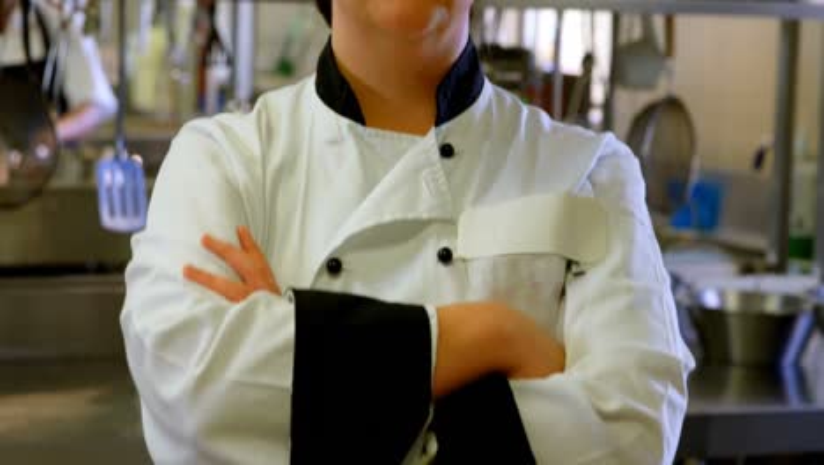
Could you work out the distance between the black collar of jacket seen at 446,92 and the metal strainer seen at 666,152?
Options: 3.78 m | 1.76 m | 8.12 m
1.76 m
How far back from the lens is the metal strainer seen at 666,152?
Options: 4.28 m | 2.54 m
4.28 m
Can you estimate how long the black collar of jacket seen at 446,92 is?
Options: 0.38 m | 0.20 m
0.20 m
